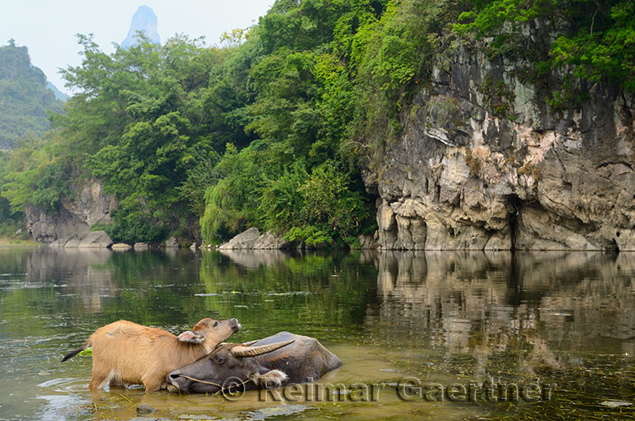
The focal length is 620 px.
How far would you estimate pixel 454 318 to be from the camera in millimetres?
10137

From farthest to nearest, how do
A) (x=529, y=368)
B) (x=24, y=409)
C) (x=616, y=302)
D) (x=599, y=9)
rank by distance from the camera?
(x=599, y=9)
(x=616, y=302)
(x=529, y=368)
(x=24, y=409)

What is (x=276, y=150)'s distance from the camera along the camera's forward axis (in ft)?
134

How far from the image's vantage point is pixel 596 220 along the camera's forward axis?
27.2 m

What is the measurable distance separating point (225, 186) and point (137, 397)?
39344mm

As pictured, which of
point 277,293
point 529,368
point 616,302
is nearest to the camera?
point 529,368

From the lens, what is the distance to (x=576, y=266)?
65.2 ft

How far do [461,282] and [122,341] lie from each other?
11.0 metres

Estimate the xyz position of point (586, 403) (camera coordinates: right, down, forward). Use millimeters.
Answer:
(2309, 1655, 5285)

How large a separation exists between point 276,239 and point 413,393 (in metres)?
34.5

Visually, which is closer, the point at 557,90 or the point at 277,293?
the point at 277,293

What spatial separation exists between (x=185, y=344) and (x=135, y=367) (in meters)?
0.55

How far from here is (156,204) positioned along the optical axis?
179 ft

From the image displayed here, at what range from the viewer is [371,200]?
3914cm

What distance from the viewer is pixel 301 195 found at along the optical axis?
38.3 metres

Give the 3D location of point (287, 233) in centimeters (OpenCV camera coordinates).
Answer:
(-185, 140, 3813)

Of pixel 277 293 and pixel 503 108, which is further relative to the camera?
pixel 503 108

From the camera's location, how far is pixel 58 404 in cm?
568

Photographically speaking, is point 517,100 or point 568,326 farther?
point 517,100

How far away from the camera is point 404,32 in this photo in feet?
104

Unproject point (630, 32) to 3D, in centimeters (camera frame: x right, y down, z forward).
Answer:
(1153, -654, 2270)

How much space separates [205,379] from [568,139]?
25032mm

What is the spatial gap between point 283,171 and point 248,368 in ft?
115
